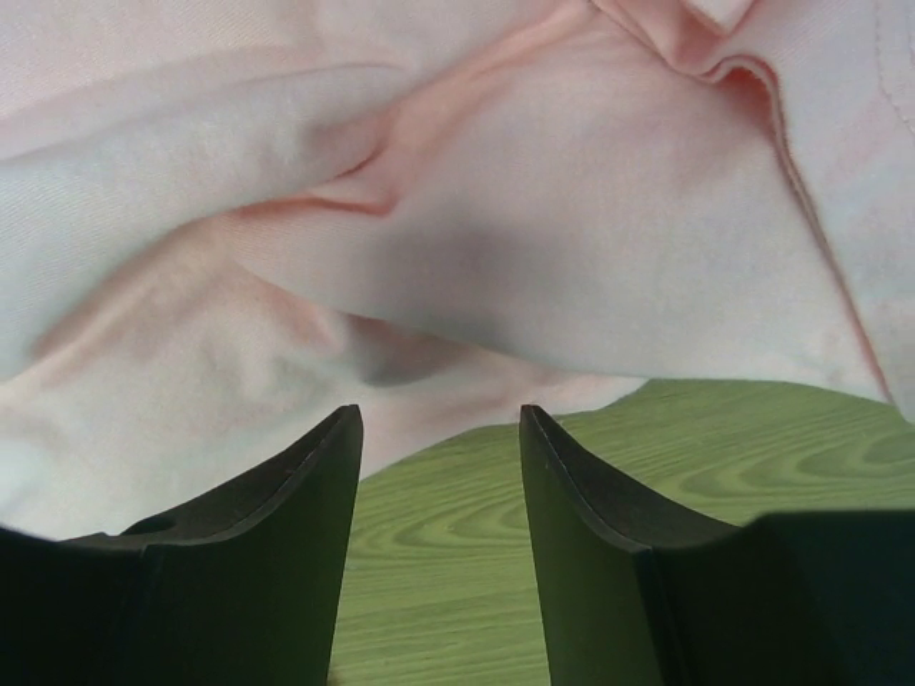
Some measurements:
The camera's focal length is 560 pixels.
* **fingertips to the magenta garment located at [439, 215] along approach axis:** 1.0 in
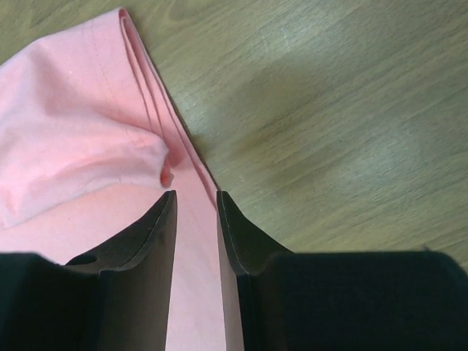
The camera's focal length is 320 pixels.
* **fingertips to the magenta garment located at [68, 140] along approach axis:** 3.0 in
